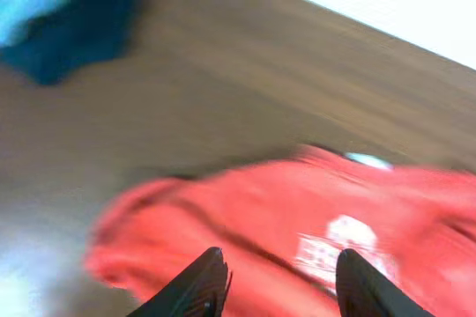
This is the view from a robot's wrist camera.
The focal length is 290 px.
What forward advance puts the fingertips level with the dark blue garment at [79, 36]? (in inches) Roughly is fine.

12 inches along the approach axis.

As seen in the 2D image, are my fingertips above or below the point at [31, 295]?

In the 2D image, the fingertips are above the point at [31, 295].

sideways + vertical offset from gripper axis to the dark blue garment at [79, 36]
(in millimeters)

Move 254 millimeters left and 62 millimeters up.

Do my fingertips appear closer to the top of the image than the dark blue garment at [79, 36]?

No.

